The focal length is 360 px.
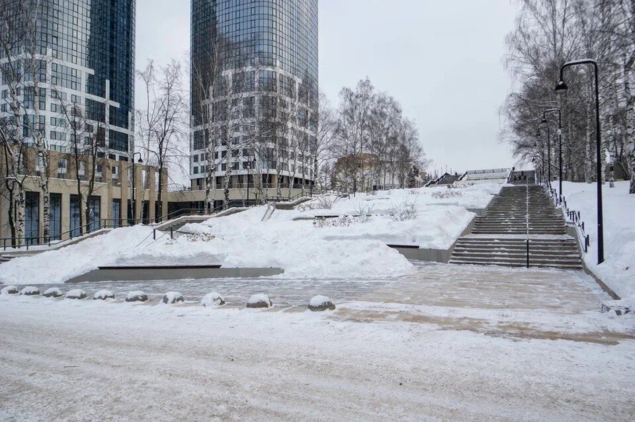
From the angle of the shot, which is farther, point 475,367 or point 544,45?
point 544,45

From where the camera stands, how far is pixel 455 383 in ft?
12.3

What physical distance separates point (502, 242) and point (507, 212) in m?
7.08

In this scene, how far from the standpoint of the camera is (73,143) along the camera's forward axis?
2962 cm

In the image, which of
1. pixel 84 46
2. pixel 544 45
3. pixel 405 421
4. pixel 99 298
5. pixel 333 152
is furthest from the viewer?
pixel 84 46

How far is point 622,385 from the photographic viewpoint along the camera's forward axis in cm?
369

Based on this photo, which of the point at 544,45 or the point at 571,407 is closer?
the point at 571,407

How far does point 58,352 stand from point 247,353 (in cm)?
264

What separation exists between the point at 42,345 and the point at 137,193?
153 feet

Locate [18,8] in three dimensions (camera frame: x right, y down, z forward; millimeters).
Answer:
(-16979, -11508, 20500)

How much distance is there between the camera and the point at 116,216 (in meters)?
45.0

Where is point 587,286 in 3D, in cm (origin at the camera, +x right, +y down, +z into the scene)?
(702, 196, 939)

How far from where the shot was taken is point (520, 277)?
10875mm

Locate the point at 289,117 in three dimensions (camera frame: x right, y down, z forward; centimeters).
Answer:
(-286, -950, 3672)

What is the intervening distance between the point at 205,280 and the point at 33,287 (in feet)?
15.7

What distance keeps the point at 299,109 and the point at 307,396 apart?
36483mm

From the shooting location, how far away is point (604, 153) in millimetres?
28391

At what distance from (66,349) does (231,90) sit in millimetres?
26644

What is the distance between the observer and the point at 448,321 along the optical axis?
20.0 ft

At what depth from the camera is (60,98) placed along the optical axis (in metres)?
25.5

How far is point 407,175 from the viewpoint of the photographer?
217ft

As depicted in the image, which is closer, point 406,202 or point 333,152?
point 406,202

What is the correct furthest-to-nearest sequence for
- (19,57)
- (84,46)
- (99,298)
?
1. (84,46)
2. (19,57)
3. (99,298)
